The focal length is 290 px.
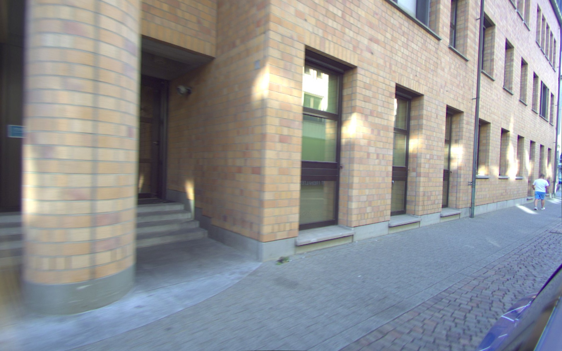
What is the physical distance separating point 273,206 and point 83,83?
9.41 ft

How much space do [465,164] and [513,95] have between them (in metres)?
6.52

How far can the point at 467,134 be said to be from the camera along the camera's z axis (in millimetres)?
9802

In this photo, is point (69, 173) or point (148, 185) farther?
point (148, 185)

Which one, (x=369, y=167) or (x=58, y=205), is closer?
(x=58, y=205)

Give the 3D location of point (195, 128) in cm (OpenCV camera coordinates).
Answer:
(-174, -89, 618)

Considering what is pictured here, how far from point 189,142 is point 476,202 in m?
10.3

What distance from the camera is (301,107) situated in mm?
4877

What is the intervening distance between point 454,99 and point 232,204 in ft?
26.0

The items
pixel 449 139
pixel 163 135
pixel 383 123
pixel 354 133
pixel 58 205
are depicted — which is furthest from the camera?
pixel 449 139

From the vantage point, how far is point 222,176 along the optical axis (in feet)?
17.7

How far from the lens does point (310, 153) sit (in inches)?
223

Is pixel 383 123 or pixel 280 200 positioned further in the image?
pixel 383 123

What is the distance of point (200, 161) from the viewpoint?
6024 millimetres

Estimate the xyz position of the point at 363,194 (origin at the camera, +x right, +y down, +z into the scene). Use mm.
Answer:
(1787, 459, 6060)

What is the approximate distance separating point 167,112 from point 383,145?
5.23 m

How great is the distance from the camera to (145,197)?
723 cm

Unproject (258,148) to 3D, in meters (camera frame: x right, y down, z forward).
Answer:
(-0.30, -0.36, 4.60)

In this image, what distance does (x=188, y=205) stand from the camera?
6443 millimetres

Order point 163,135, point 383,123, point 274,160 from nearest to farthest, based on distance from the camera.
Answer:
point 274,160
point 383,123
point 163,135

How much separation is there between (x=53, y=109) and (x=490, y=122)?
1388 cm

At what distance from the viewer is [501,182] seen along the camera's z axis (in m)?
12.6

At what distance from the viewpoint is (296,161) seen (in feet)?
15.8
